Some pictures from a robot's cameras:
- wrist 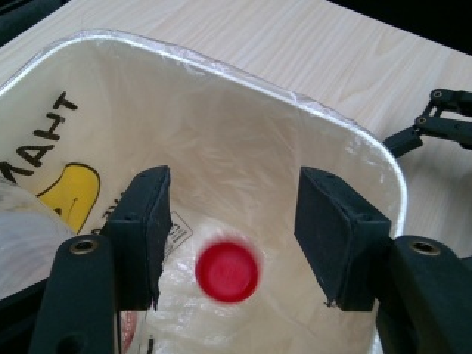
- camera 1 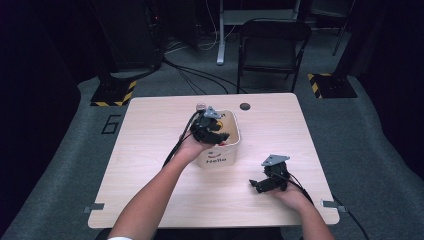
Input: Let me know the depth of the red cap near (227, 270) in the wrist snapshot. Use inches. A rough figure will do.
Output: 9 inches from the camera.
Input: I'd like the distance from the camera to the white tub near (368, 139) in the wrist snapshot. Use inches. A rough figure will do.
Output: I'd estimate 5 inches.
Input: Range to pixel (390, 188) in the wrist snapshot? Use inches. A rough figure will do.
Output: Roughly 5 inches from the viewpoint.
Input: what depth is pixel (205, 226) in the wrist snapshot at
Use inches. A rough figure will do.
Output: Pixel (205, 226) in the wrist snapshot sits about 10 inches away.
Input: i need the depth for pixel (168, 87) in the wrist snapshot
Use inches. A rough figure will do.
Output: Pixel (168, 87) in the wrist snapshot sits about 6 inches away.
